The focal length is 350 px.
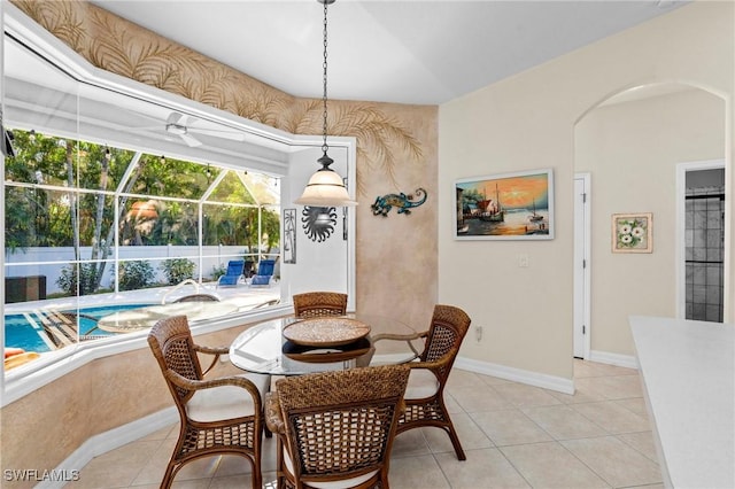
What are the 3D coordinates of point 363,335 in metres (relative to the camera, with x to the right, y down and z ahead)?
(-0.02, 0.56, 2.17)

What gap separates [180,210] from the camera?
3.21m

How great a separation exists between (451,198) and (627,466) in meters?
2.64

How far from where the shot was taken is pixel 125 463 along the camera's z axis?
2.21 metres

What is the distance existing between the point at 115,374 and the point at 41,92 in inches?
71.1

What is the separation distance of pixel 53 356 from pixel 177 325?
0.68 m

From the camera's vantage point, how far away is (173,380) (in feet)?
5.83

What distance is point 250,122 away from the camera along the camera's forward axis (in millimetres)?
3252

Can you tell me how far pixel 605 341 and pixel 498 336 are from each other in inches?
53.0

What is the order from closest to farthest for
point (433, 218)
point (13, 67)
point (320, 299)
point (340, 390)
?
point (340, 390), point (13, 67), point (320, 299), point (433, 218)

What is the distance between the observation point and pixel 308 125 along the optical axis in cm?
372

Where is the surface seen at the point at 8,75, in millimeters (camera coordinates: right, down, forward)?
(-1779, -840, 1753)

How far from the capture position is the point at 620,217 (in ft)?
12.5

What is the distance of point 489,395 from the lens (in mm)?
3146

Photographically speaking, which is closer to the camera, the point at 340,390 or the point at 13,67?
the point at 340,390

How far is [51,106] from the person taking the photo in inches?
81.7

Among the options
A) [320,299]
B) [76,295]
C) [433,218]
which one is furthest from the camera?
[433,218]

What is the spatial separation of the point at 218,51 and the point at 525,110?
2.78m

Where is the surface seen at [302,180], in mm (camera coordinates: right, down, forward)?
(-709, -697, 3865)

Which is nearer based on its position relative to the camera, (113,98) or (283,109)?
(113,98)

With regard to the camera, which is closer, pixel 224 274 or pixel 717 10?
pixel 717 10

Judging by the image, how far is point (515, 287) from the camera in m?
3.50

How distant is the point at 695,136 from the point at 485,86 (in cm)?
208
